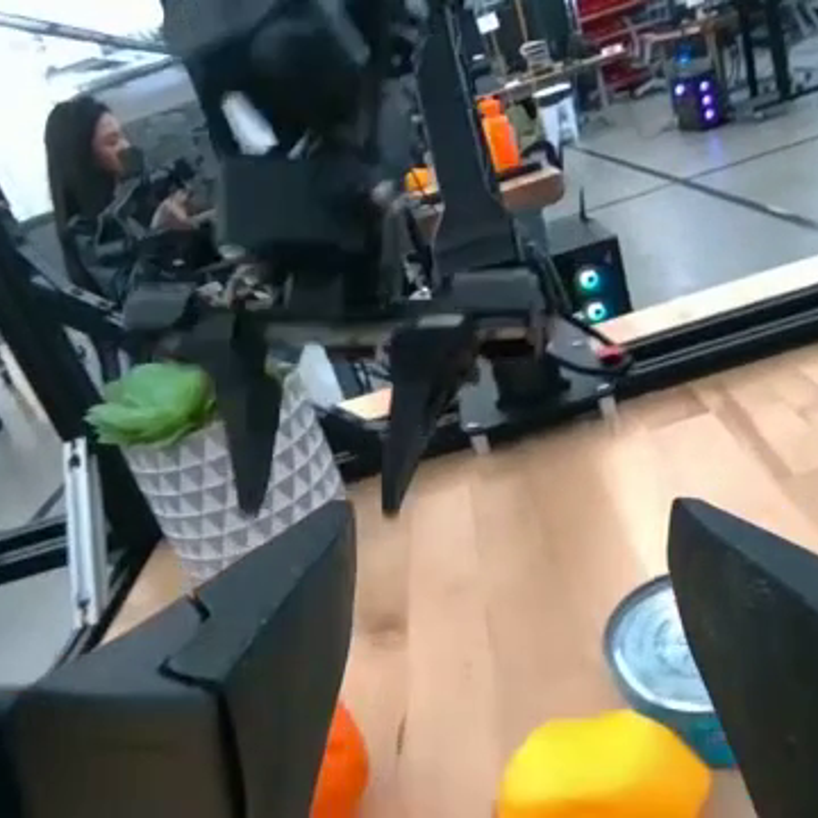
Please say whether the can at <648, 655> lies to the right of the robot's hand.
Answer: Yes
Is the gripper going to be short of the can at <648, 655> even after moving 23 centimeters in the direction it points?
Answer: No
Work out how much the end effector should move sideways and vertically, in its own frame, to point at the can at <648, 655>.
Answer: Right by 7.5 centimeters / down by 15.9 centimeters
